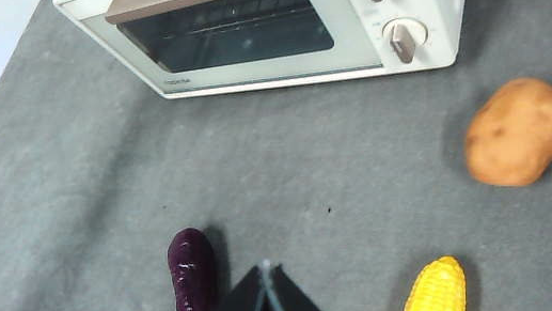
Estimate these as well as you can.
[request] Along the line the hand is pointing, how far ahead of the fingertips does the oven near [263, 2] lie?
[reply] Approx. 34.1 centimeters.
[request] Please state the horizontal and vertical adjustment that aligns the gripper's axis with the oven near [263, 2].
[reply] 0.5 centimeters left; 6.7 centimeters up.
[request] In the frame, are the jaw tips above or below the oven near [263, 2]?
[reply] Below.
